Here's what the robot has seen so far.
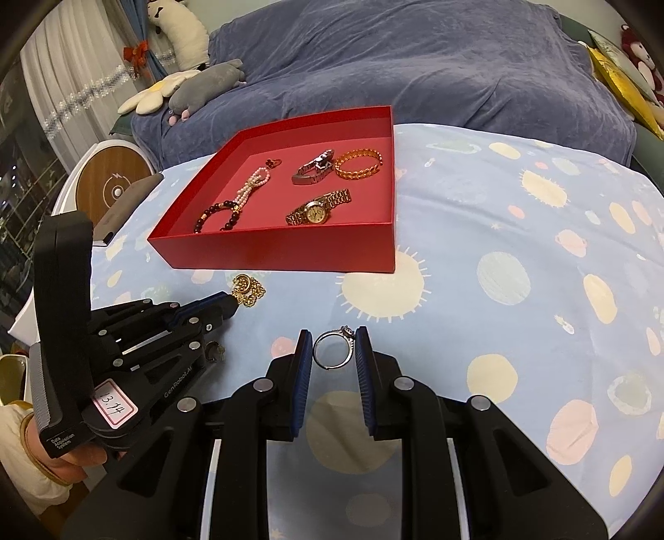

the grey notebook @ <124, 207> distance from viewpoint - 40.5 centimeters.
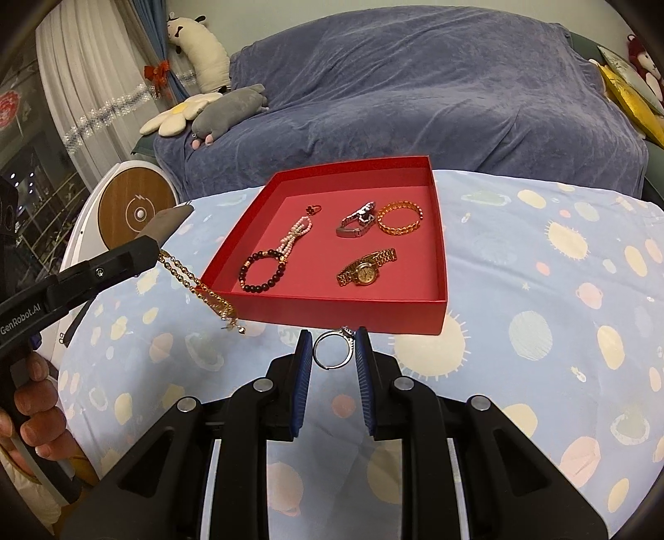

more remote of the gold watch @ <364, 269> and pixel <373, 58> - Pixel <373, 58>.
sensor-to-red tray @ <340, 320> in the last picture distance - 21.1 centimeters.
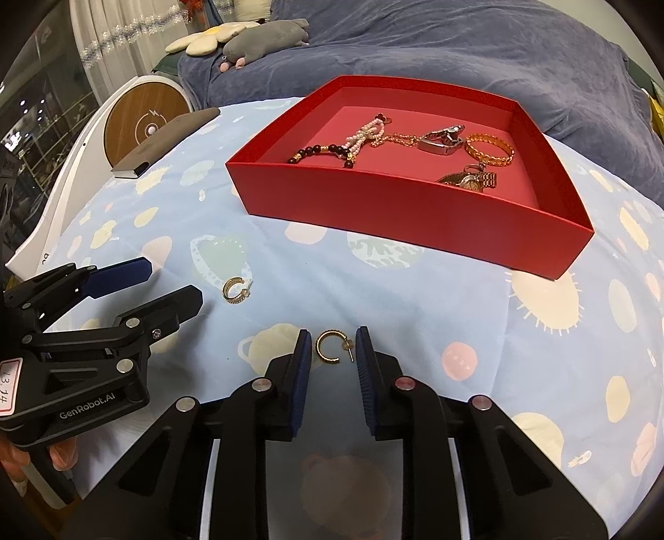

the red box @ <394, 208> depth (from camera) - 13.9 centimeters.
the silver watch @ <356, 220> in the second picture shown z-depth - 32.8 centimeters.
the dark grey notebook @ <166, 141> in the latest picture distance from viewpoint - 33.4 centimeters.
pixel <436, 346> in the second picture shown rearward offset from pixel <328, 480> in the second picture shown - 5.4 centimeters.
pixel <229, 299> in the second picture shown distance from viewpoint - 23.3 centimeters.
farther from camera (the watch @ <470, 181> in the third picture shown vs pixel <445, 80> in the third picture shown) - Pixel <445, 80> in the third picture shown.
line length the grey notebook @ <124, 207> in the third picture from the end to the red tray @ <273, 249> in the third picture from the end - 47.4 centimeters.
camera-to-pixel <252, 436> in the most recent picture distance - 5.6 centimeters.
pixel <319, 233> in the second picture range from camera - 33.0 centimeters.
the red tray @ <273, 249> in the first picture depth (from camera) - 18.9 centimeters.
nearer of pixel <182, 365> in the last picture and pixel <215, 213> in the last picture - Pixel <182, 365> in the last picture.
